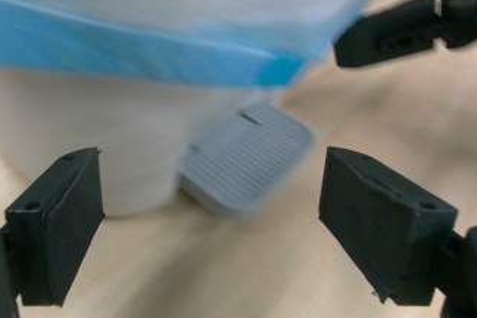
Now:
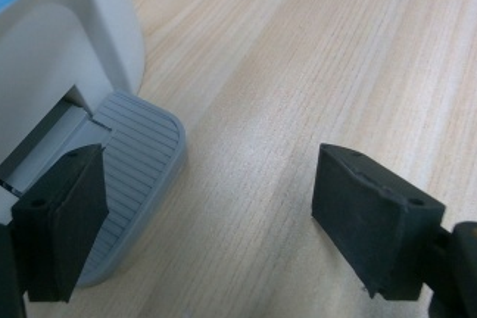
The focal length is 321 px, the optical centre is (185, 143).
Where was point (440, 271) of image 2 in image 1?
on the gripper
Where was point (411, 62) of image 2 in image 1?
[445, 174]
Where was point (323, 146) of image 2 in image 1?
on the gripper
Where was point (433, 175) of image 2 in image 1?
hidden
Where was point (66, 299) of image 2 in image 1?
on the gripper
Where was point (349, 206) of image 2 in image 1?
on the gripper
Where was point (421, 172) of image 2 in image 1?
hidden
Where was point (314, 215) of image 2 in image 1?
on the gripper
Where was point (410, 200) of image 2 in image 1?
on the gripper
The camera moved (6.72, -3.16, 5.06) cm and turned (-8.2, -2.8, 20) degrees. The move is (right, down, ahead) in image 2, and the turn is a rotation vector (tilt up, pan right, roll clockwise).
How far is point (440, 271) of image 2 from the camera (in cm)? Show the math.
Same point in image 1: it moves with the camera, so can't triangulate
Estimated depth ~ 6.1 cm
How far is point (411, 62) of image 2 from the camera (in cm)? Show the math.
Same point in image 1: (445, 174)
Lens distortion: small
Without the rotation = (445, 174) rotated by (8.2, 2.8, -20) degrees = (463, 30)
Parallax in x = 463 - 411 = 52 px
Pixels from centre = 463 - 185 = 278 px
Depth = (focal length * move right - pixels from centre * move ahead) / parallax = (321 * 6.72 - 278 * 5.06) / 52 = (2157.12 - 1406.68) / 52 = 750.44 / 52 = 14.4 cm
